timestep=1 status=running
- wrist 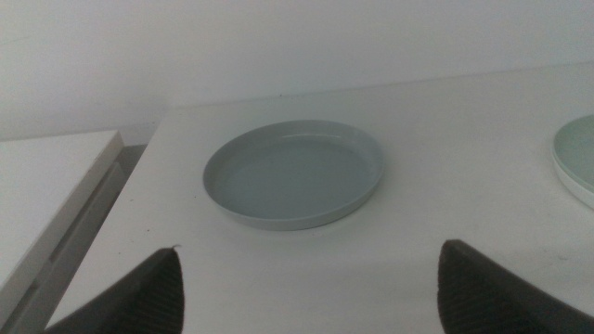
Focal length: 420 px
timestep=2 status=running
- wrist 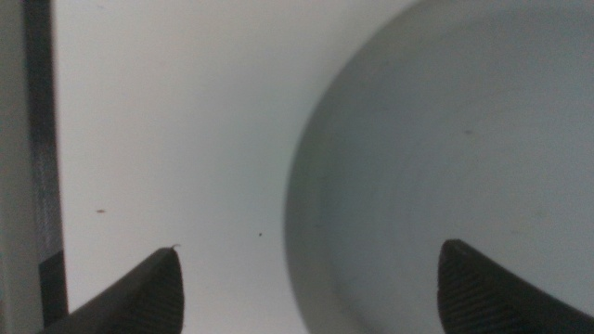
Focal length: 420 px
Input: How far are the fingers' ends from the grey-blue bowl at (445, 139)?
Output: 3.2 inches.
